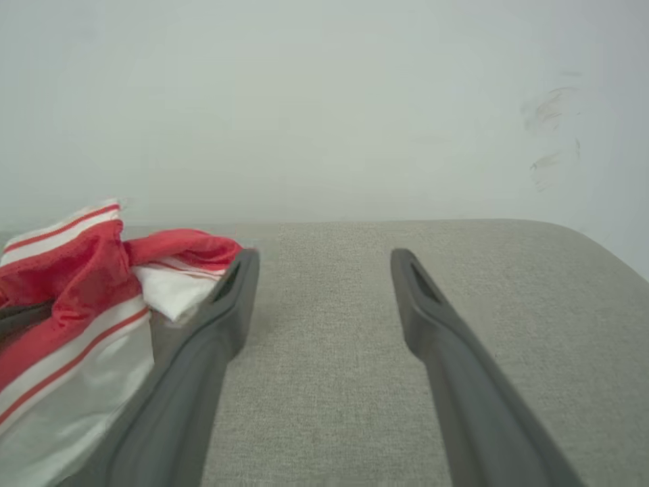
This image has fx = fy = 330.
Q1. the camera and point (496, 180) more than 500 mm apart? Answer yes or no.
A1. yes

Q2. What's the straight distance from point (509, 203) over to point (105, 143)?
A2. 754 mm

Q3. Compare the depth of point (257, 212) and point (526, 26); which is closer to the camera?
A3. point (526, 26)

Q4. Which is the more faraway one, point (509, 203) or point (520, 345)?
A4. point (509, 203)

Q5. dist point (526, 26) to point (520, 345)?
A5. 481 mm

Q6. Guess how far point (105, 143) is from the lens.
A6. 581 mm

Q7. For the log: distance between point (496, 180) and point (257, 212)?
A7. 449 mm

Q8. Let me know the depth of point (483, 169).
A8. 586 mm

